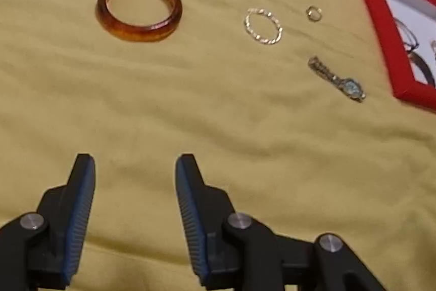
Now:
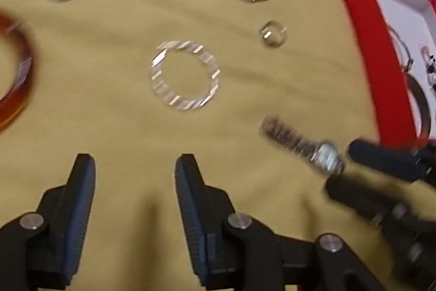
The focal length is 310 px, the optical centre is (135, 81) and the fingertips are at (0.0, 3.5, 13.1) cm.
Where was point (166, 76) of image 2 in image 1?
[251, 25]
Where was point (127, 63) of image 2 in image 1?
[230, 15]
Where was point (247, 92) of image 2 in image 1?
[298, 41]
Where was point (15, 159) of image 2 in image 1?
[172, 54]
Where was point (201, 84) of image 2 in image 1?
[272, 32]
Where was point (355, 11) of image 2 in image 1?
[371, 8]
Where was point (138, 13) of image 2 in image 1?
out of view
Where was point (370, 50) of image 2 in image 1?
[382, 31]
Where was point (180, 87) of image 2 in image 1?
[259, 32]
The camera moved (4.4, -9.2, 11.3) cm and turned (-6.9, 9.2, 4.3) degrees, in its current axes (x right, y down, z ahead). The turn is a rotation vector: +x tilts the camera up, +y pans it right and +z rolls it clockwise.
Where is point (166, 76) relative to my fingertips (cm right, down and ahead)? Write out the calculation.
In image 1: (251, 25)
Lens distortion: small
Without the rotation = (251, 25) rotated by (6.9, -9.2, -4.3) degrees = (194, -18)
Disparity in y = -18 - 76 = -94 px
Pixels from centre = -18 - 81 = -99 px
Depth = (focal length · move down - pixels from centre · move ahead) / disparity = (310 · (-9.2) - (-99) · 11.3) / (-94) = (-2852 - (-1118.7)) / (-94) = -1733.3 / (-94) = 18.4 cm
Right of the camera = (x - centre x) · depth / focal length = (166 - 135) · 18.4 / 310 = 1.8 cm
Down from the camera = (y - centre y) · depth / focal length = (76 - 81) · 18.4 / 310 = -0.3 cm
From the fingertips = (right, down, depth) - fingertips = (1.8, -0.3, 18.4) - (0.0, 3.5, 13.1) = (1.8, -3.8, 5.3) cm
Is that point where the fingertips would close? no
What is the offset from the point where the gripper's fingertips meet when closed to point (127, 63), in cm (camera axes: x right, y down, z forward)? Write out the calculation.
In image 1: (230, 15)
Lens distortion: small
Without the rotation = (230, 15) rotated by (6.9, -9.2, -4.3) degrees = (173, -27)
Disparity in y = -27 - 63 = -90 px
Pixels from centre = -27 - 81 = -108 px
Depth = (focal length · move down - pixels from centre · move ahead) / disparity = (310 · (-9.2) - (-108) · 11.3) / (-90) = (-2852 - (-1220.4)) / (-90) = -1631.6 / (-90) = 18.1 cm
Right of the camera = (x - centre x) · depth / focal length = (127 - 135) · 18.1 / 310 = -0.5 cm
Down from the camera = (y - centre y) · depth / focal length = (63 - 81) · 18.1 / 310 = -1.1 cm
From the fingertips = (right, down, depth) - fingertips = (-0.5, -1.1, 18.1) - (0.0, 3.5, 13.1) = (-0.5, -4.6, 5.0) cm
Is that point where the fingertips would close? no
